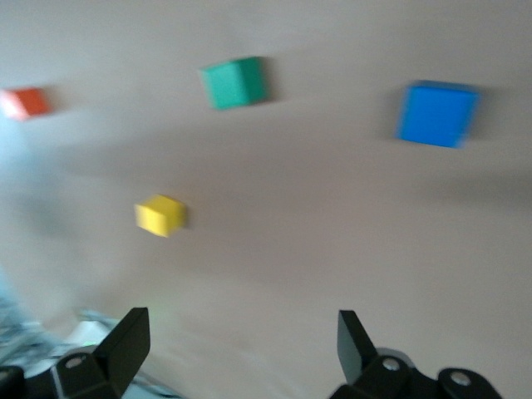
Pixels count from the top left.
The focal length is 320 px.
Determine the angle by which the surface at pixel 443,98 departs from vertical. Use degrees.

85

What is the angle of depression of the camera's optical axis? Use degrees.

50

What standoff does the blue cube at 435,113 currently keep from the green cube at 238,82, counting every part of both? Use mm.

161

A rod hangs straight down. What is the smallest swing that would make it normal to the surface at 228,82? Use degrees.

3

